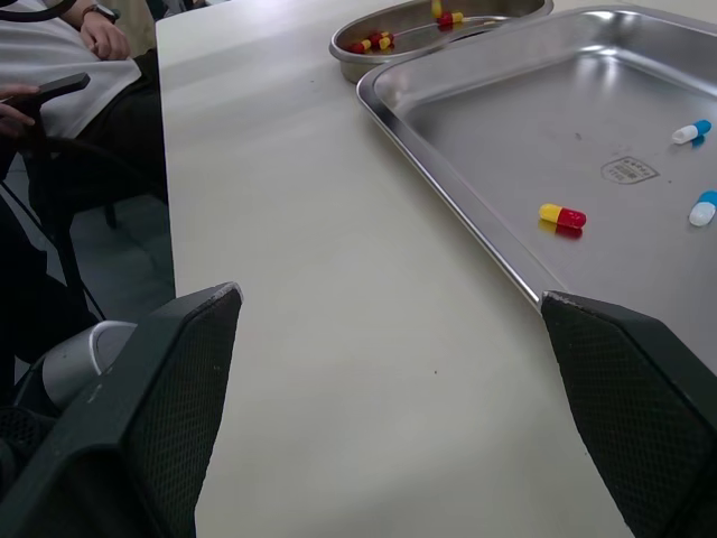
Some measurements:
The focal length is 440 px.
I want to know how far the phone located at [45, 91] is from the camera.
A. 403 mm B. 1797 mm C. 851 mm
Answer: C
Looking at this photo, is the spot at pixel [92, 346] farther from the camera than the spot at pixel [258, 36]?
A. No B. Yes
Answer: A
Of the spot at pixel [502, 122] and the spot at pixel [52, 108], is the latter farther from the camera?
A. No B. Yes
Answer: B
Estimate the distance between the camera and the spot at pixel [402, 260].
A. 411 mm B. 195 mm
Answer: B
Relative to the spot at pixel [650, 356], how far back does the spot at pixel [345, 252] sit?
A. 98 mm B. 137 mm
Answer: B
How far is the phone located at [45, 91] located from the spot at pixel [650, 356]?
A. 2003 mm B. 3668 mm C. 1093 mm
Answer: C
